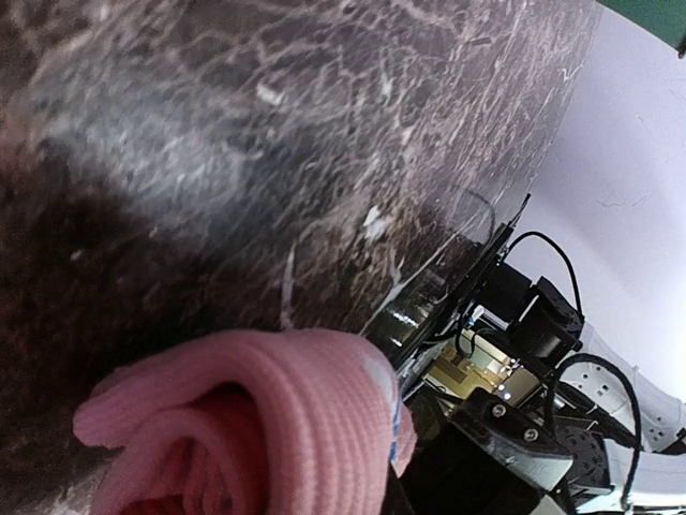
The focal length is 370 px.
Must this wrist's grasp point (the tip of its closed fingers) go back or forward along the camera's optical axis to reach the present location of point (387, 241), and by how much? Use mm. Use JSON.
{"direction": "forward", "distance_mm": 34}

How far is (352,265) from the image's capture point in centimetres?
11.2

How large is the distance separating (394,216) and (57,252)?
97mm

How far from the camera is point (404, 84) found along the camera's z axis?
76mm

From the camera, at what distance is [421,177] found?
11.5 cm

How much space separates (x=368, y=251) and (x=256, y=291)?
4.7 centimetres

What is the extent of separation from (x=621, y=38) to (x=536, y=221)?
329 mm

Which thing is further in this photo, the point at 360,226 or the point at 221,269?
the point at 360,226

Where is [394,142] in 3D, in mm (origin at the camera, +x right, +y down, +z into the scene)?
(15, -29, 88)

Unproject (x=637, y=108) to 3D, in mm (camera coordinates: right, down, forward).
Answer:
(430, -212, 368)

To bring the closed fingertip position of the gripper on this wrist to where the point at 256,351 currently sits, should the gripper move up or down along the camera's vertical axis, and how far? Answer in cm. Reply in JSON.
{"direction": "up", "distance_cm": 3.6}

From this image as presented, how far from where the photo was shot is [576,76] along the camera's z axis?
0.321 meters

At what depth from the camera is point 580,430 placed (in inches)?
9.47

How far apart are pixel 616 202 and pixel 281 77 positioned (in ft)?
1.979

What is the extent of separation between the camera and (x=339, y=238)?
0.311 ft

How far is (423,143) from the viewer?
4.01 inches

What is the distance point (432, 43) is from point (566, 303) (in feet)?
1.361

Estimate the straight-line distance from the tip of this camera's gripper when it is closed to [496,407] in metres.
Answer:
0.098

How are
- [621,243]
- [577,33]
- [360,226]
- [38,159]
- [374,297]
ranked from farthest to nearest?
[621,243] → [577,33] → [374,297] → [360,226] → [38,159]

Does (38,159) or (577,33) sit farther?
(577,33)

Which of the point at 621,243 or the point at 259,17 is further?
the point at 621,243

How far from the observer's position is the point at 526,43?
127 mm

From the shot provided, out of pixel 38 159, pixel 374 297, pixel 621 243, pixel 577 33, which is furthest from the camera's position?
pixel 621 243

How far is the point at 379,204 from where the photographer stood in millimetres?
102

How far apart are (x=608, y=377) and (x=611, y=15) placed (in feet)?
1.546

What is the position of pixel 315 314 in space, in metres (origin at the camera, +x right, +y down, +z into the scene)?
(-0.006, 0.017, 0.111)

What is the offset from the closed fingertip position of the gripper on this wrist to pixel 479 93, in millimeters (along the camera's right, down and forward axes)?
(50, -110, 24)
